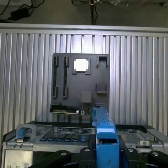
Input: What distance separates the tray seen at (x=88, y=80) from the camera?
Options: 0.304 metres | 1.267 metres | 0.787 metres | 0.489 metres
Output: 0.489 metres
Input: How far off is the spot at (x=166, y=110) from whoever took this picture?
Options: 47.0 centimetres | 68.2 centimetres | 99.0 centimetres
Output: 47.0 centimetres
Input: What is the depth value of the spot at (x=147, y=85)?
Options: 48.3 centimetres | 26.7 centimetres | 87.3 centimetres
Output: 48.3 centimetres
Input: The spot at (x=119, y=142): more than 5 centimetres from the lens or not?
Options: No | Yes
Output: Yes
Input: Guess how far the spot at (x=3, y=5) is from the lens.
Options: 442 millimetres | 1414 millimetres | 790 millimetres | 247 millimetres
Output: 1414 millimetres
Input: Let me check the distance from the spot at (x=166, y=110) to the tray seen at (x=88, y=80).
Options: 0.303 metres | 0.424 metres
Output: 0.303 metres
